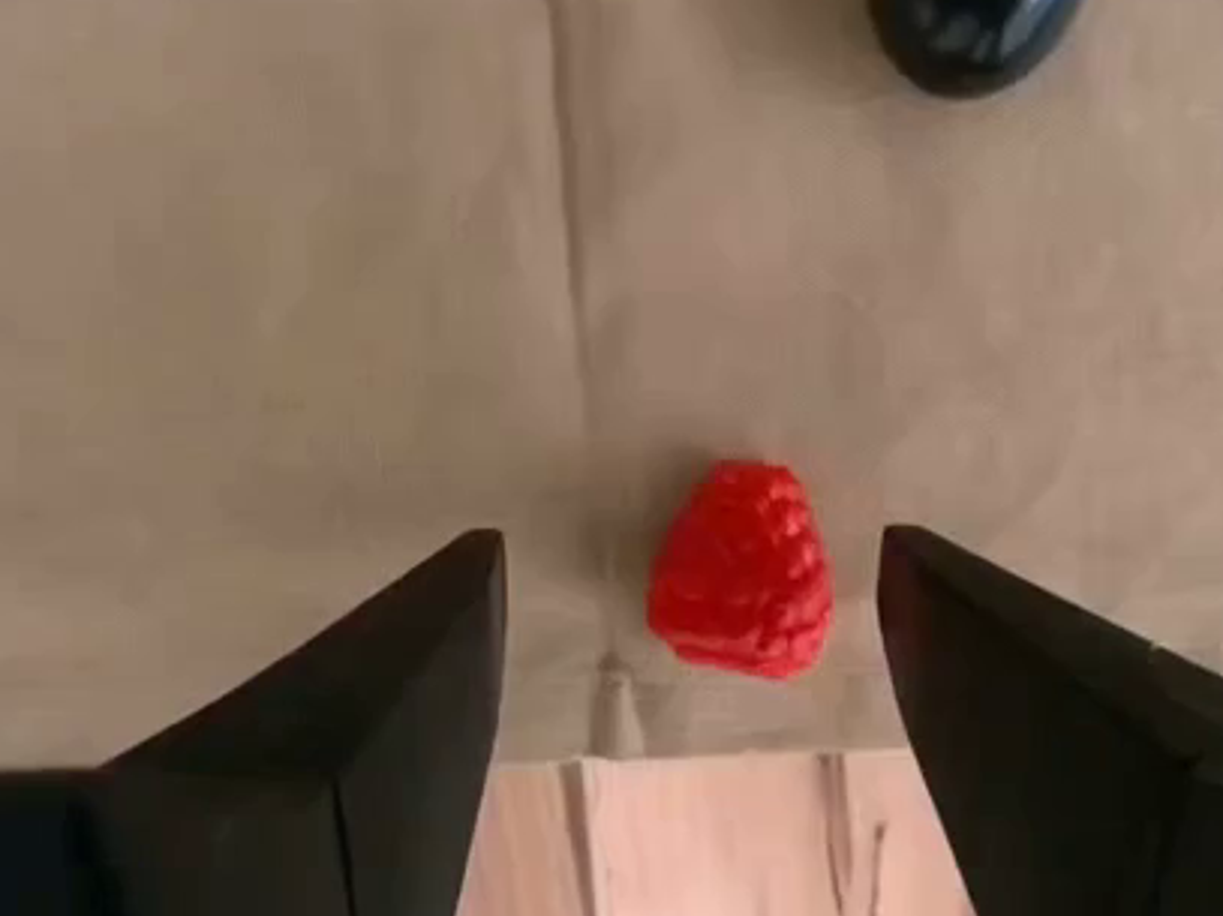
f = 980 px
<question>The red raspberry — depth? In cm, please.</question>
<answer>~12.0 centimeters</answer>
<question>Planning a pinch grasp on the red raspberry: how wide is it? In cm, please.</question>
<answer>~2.1 centimeters</answer>
